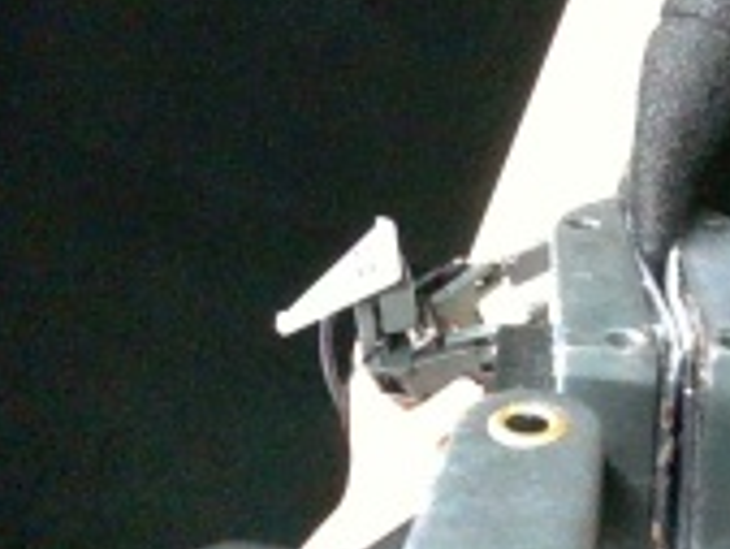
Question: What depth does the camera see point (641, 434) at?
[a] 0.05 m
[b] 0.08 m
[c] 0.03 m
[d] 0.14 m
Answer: [b] 0.08 m

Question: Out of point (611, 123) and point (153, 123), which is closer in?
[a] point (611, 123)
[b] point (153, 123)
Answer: [a] point (611, 123)

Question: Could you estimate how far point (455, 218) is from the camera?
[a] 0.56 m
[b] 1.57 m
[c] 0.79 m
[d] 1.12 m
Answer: [b] 1.57 m

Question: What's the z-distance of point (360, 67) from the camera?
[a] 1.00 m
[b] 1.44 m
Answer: [b] 1.44 m

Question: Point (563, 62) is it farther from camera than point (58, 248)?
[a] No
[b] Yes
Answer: [a] No

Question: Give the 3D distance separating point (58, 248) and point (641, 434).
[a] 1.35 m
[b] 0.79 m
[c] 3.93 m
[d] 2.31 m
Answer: [a] 1.35 m

